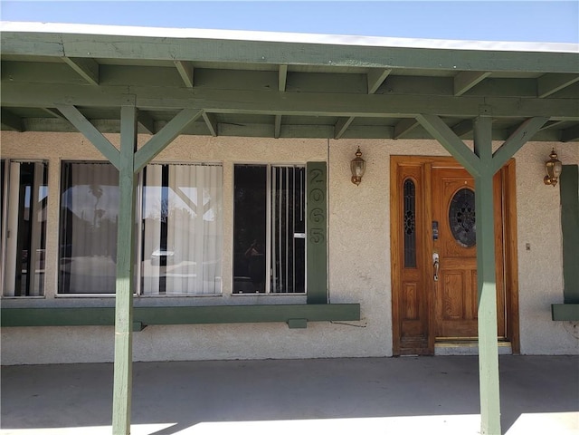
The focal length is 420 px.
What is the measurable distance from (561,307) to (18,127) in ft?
21.5

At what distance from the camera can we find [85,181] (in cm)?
499

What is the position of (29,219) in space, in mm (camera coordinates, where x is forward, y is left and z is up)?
(4887, 3009, -26)

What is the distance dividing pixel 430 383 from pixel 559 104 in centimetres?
283

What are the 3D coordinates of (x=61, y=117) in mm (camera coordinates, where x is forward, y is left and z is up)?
(4383, 2361, 1037)

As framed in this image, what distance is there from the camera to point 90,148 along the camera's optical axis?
4910 millimetres

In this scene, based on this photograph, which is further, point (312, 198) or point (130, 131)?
point (312, 198)

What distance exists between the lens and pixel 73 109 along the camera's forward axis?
10.5ft

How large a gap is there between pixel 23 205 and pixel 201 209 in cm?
203

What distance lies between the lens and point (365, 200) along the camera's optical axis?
16.8 ft

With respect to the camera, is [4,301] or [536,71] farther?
[4,301]

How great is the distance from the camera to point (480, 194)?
11.1ft

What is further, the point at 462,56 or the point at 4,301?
the point at 4,301

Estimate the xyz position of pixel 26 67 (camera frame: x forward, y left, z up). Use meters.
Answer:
(3.18, 1.98, 1.13)

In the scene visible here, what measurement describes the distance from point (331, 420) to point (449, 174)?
3.35 m

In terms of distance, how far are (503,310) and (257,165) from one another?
356cm

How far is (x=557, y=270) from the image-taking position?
5.22 m

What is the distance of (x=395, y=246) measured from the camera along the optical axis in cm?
511

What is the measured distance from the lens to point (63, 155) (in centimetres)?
489

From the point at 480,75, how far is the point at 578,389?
10.7ft

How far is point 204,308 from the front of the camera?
470 centimetres
